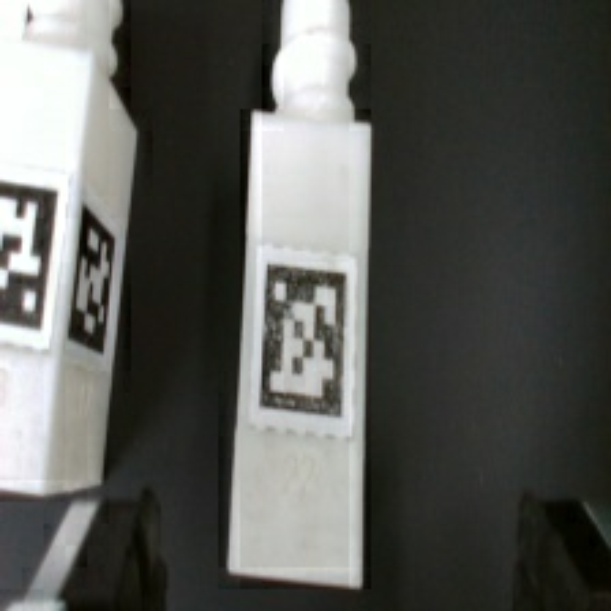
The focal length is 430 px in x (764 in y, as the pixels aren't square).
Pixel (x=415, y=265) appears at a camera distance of 134 millimetres.
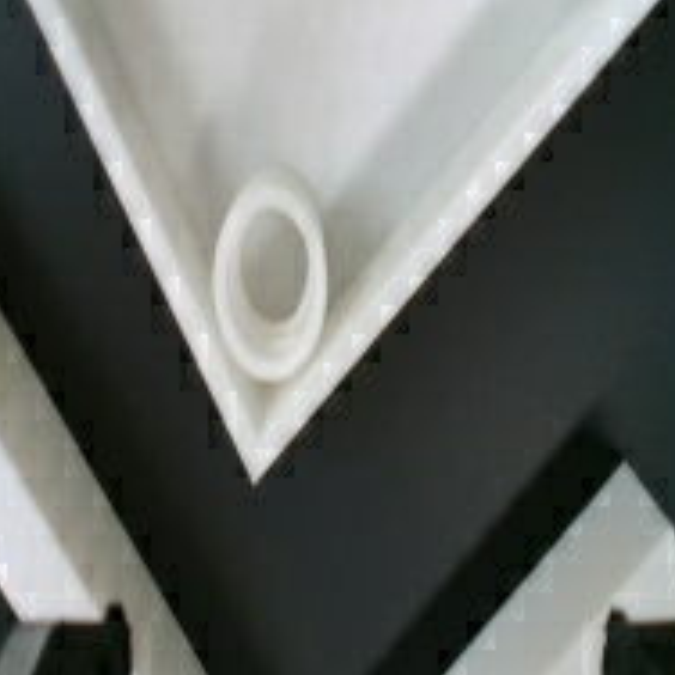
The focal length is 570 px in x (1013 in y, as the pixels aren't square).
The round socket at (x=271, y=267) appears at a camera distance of 188 millimetres.
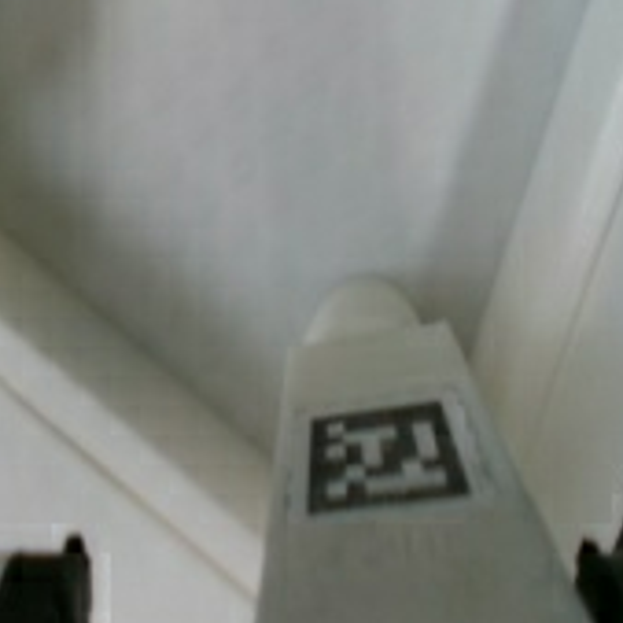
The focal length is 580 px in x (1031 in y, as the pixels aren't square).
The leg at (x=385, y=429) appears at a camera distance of 88 millimetres.
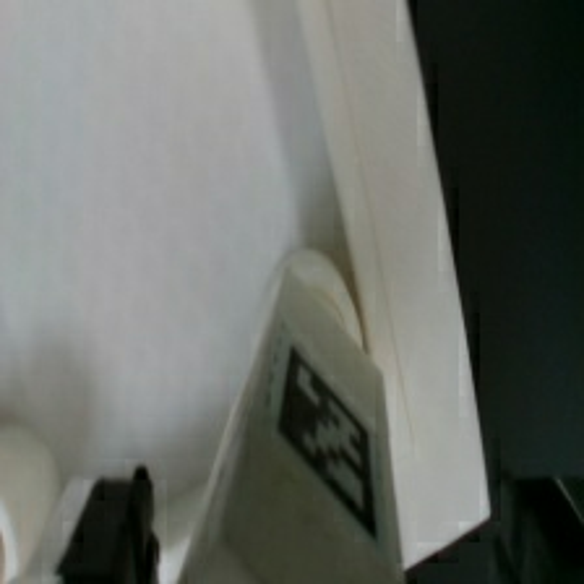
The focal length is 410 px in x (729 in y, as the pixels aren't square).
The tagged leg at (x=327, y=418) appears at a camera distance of 82 millimetres.
